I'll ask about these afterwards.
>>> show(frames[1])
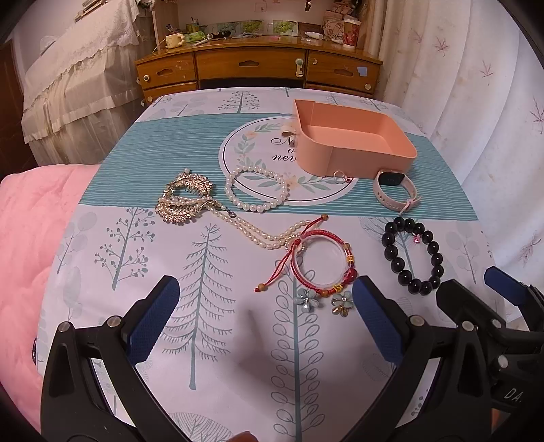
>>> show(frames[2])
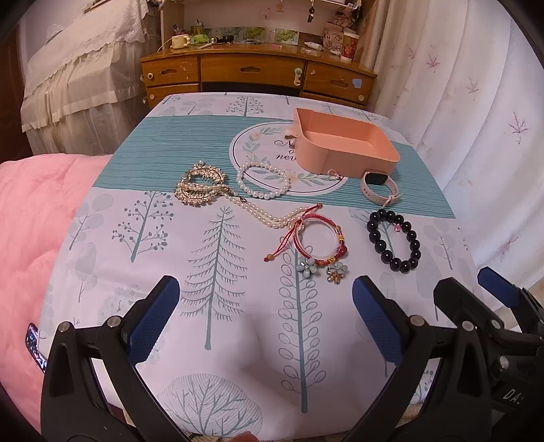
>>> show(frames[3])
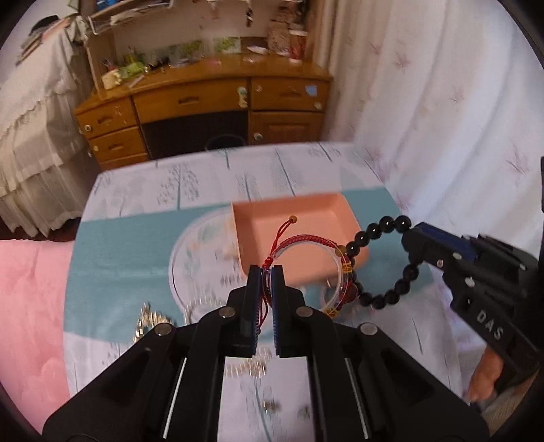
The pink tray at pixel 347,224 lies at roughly 325 millimeters from the camera.
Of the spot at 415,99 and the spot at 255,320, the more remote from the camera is the spot at 415,99.
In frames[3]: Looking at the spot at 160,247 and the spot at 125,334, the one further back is the spot at 160,247.
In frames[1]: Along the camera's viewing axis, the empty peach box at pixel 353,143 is 306 millimeters out.
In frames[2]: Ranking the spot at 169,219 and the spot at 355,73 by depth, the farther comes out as the spot at 355,73.
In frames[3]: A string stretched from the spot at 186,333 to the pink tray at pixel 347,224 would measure 307 millimeters.
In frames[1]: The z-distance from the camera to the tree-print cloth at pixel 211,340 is 146 millimeters.
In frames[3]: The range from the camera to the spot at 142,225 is 329 millimeters.
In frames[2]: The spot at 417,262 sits 211 millimeters from the camera.
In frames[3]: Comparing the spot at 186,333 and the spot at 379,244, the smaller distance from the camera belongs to the spot at 186,333.
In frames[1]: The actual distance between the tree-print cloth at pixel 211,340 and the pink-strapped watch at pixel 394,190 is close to 281 millimeters.
